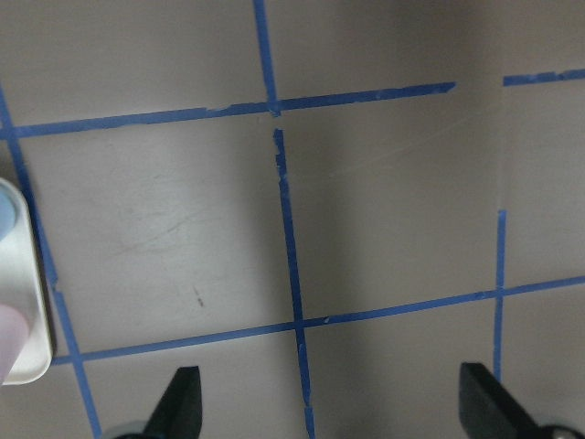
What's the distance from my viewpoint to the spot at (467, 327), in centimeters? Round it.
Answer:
51
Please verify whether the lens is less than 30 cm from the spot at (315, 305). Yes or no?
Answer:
no
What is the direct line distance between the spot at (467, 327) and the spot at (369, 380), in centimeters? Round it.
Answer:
13
